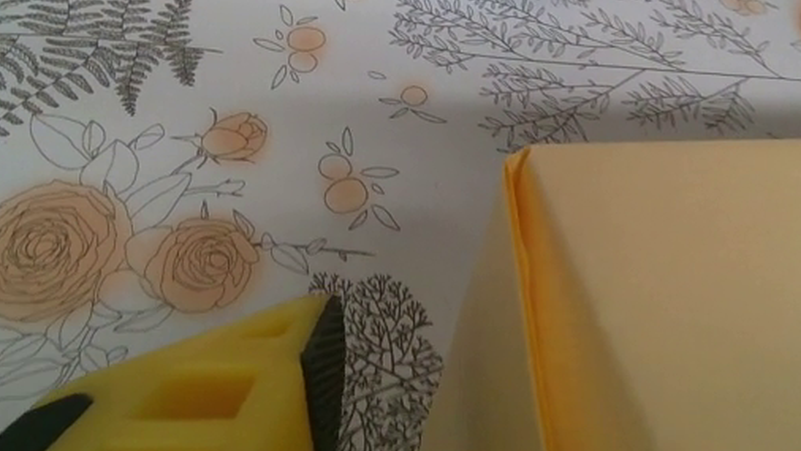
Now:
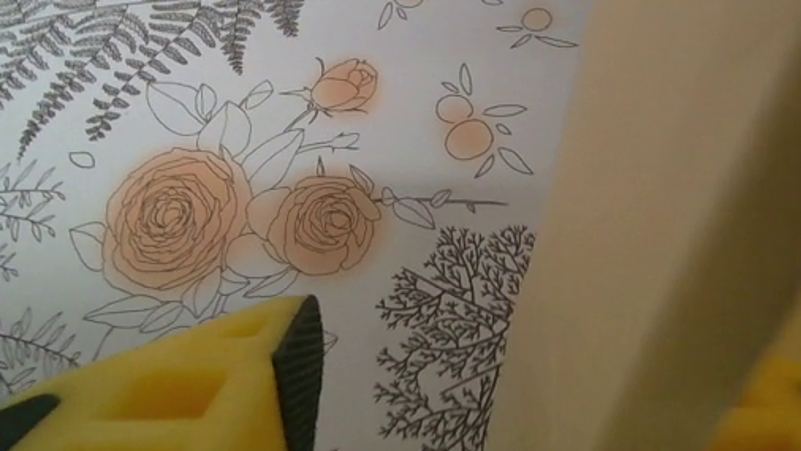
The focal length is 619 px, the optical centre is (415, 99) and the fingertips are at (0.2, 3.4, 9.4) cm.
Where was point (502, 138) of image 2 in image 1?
[376, 196]
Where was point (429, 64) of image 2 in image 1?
[316, 124]
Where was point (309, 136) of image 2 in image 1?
[196, 180]
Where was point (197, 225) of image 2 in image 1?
[71, 258]
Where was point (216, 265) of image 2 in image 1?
[87, 298]
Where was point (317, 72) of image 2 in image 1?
[209, 121]
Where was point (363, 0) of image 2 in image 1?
[259, 60]
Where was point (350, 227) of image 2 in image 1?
[228, 267]
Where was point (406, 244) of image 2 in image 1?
[280, 286]
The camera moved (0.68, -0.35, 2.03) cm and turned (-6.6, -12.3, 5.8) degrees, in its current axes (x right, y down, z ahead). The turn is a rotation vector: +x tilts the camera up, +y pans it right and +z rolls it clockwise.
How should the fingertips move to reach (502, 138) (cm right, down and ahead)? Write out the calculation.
In image 1: (376, 196)
Lens distortion: small
Without the rotation = (376, 196) rotated by (6.6, 12.3, -5.8) degrees = (516, 121)
Parallax in y = 121 − 138 = -17 px
Pixels from centre = 121 − 99 = 22 px
Depth = (focal length × move down − pixels from centre × move ahead) ÷ parallax = (619 × (-0.35) − 22 × 2.03) ÷ (-17) = (-216.65 − 44.66) ÷ (-17) = -261.31 ÷ (-17) = 15.4 cm
Right of the camera = (x − centre x) × depth ÷ focal length = (502 − 415) × 15.4 ÷ 619 = 2.2 cm
Down from the camera = (y − centre y) × depth ÷ focal length = (138 − 99) × 15.4 ÷ 619 = 1.0 cm
From the fingertips = (right, down, depth) − fingertips = (2.2, 1.0, 15.4) − (0.2, 3.4, 9.4) = (2.0, -2.4, 6.0) cm
Would closing now pinch that exact spot? no
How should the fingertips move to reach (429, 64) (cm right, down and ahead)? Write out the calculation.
In image 1: (316, 124)
Lens distortion: small
Without the rotation = (316, 124) rotated by (6.6, 12.3, -5.8) degrees = (449, 56)
Parallax in x = 449 − 429 = 20 px
Pixels from centre = 449 − 415 = 34 px
Depth = (focal length × move right − pixels from centre × move ahead) ÷ parallax = (619 × 0.68 − 34 × 2.03) ÷ 20 = (420.92 − 69.02) ÷ 20 = 351.9 ÷ 20 = 17.6 cm
Right of the camera = (x − centre x) × depth ÷ focal length = (429 − 415) × 17.6 ÷ 619 = 0.4 cm
Down from the camera = (y − centre y) × depth ÷ focal length = (64 − 99) × 17.6 ÷ 619 = -1.0 cm
From the fingertips = (right, down, depth) − fingertips = (0.4, -1.0, 17.6) − (0.2, 3.4, 9.4) = (0.2, -4.4, 8.2) cm
Would closing now pinch that exact spot? no
